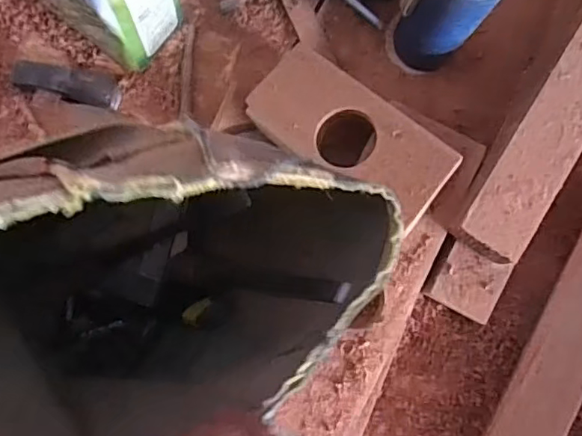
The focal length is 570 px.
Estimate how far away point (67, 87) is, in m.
0.700
